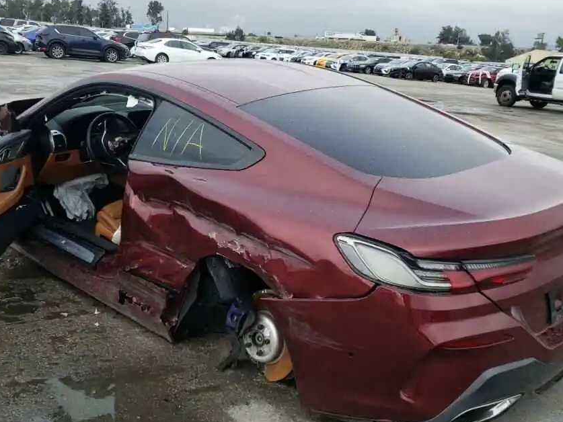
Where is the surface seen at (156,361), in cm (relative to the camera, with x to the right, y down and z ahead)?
(-66, 80, 337)

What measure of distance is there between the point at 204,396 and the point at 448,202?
4.82ft

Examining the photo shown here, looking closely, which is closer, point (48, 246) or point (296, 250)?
point (296, 250)

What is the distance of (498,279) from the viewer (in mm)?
2452

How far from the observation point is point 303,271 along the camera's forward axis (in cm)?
262

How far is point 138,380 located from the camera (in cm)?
319

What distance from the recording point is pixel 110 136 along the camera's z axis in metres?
4.45

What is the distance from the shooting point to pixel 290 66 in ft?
13.5

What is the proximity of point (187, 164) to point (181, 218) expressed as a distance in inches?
10.5

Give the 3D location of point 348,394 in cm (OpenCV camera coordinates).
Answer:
(27, 74, 263)

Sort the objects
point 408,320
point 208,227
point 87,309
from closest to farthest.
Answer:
1. point 408,320
2. point 208,227
3. point 87,309

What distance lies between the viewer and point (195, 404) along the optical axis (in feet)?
9.92

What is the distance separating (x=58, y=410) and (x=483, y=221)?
6.63 ft

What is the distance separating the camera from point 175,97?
3.36 meters

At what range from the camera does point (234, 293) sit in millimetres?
3024

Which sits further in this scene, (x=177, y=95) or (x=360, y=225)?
(x=177, y=95)

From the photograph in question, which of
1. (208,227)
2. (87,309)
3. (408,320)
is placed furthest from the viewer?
(87,309)

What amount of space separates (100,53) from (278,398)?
30.8 m

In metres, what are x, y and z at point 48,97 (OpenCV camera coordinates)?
(-1.52, -0.74, 4.20)

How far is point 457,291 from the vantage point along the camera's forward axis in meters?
2.39

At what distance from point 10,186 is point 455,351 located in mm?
2808

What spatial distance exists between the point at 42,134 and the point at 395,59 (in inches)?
1708
